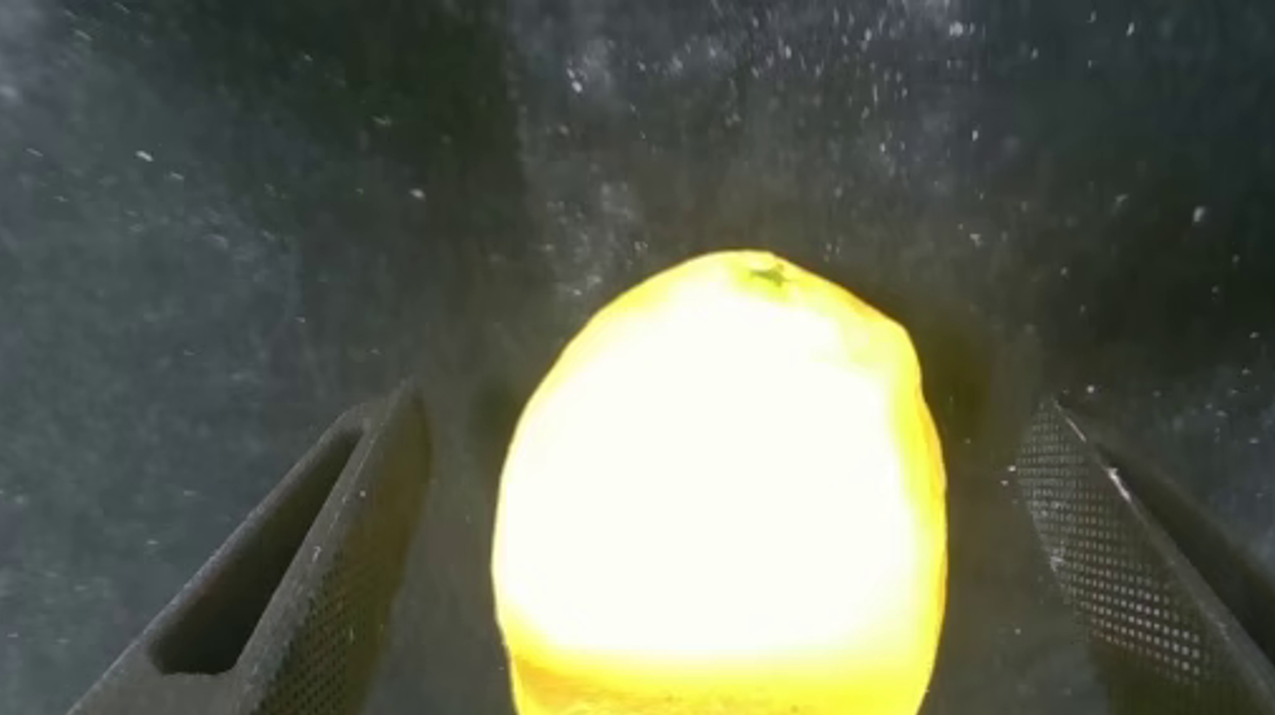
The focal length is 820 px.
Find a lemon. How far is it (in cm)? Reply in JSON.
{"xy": [721, 524], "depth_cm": 8.4}
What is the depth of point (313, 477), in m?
0.10
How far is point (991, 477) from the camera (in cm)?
13.2
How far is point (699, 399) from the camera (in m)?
0.09
